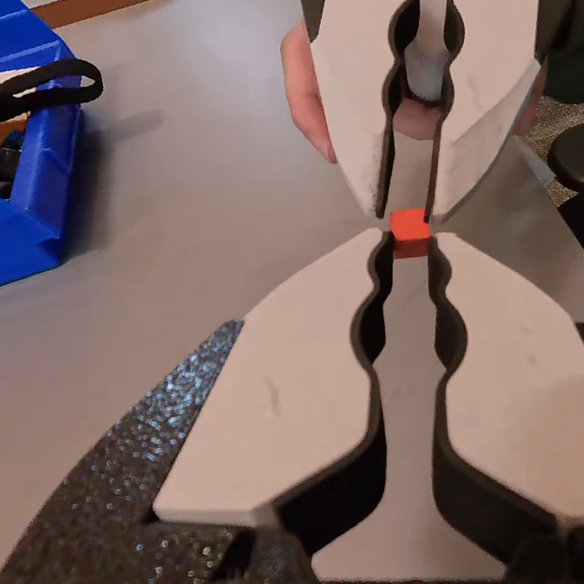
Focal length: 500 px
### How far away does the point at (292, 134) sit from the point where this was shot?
Close to 38.3 cm.

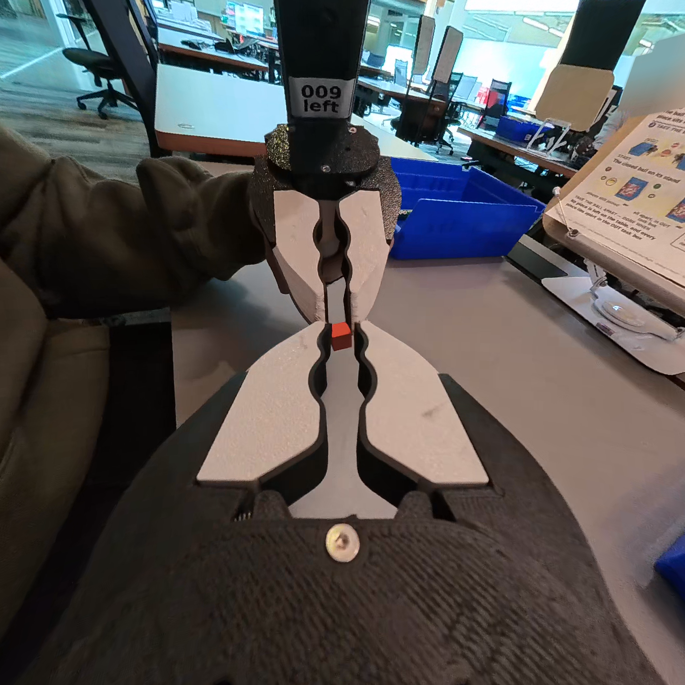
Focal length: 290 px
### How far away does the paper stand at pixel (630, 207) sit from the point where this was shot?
Close to 37.8 cm.

